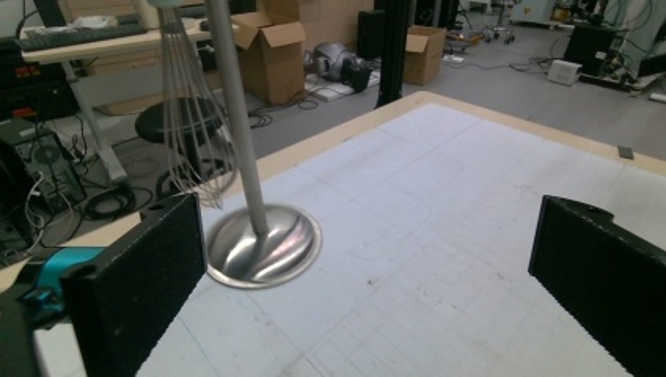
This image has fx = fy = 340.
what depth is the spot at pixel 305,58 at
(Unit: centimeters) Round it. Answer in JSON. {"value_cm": 270}
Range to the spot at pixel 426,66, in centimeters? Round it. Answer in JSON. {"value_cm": 273}
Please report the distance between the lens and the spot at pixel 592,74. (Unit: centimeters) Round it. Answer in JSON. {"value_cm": 274}
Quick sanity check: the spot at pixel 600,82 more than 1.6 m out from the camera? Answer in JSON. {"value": true}
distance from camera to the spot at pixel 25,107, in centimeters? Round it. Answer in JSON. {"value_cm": 208}
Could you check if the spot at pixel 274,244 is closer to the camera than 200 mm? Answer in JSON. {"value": false}
